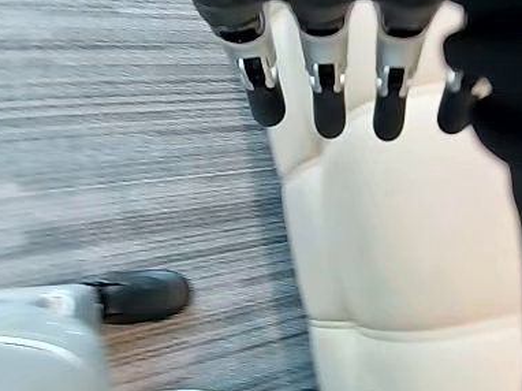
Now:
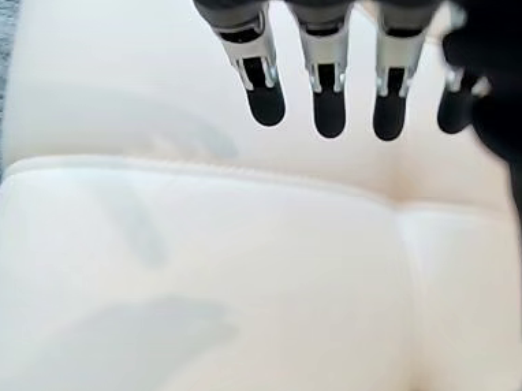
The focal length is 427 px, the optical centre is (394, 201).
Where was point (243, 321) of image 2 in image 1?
out of view
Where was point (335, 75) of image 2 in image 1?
on the gripper
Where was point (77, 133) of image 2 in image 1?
hidden
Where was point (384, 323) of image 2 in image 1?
out of view
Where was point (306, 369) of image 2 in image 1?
out of view
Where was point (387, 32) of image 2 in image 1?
on the gripper
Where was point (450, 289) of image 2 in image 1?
out of view
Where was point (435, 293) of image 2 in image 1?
out of view
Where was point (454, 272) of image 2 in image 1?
out of view
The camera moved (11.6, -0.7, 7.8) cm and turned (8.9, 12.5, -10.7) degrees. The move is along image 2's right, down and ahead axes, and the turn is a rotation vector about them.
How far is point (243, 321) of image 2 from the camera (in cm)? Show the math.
In image 1: out of view, so can't triangulate
Estimated depth: about 25.8 cm
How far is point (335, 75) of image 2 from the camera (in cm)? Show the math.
In image 1: it moves with the camera, so can't triangulate
Estimated depth: about 17.1 cm
